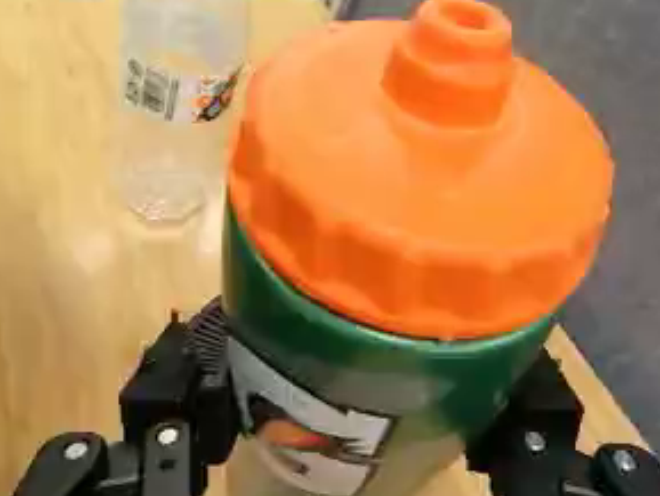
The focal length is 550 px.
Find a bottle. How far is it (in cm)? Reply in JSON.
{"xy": [183, 26], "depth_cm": 26.5}
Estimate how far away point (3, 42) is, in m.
0.434
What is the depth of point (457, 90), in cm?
7.6
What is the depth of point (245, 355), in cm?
10.4
